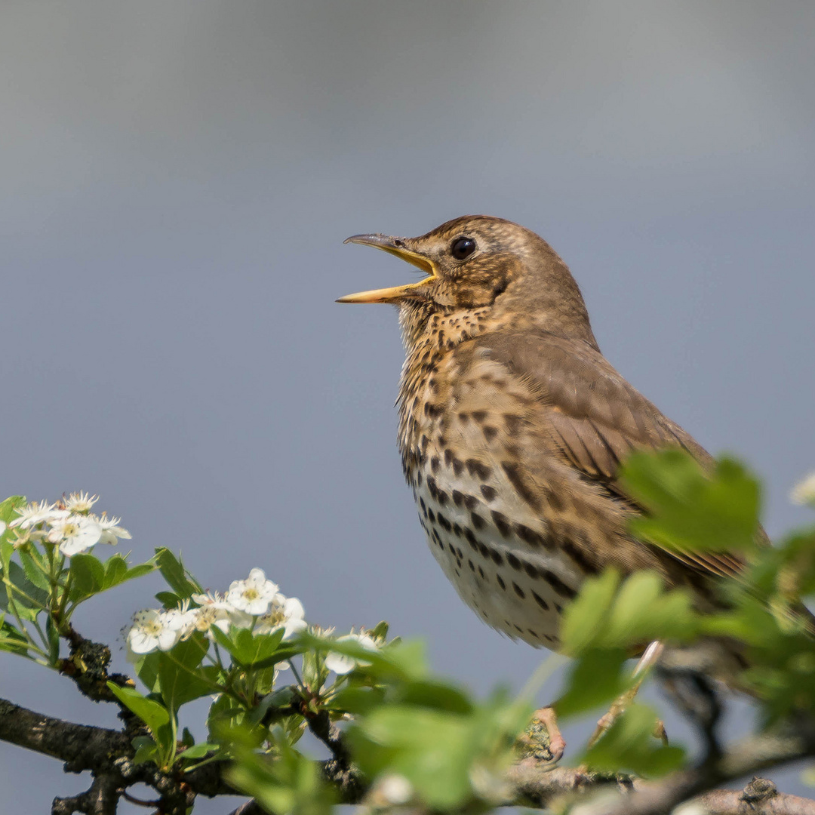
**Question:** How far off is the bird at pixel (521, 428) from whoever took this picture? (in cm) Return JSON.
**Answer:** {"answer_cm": 39.3}

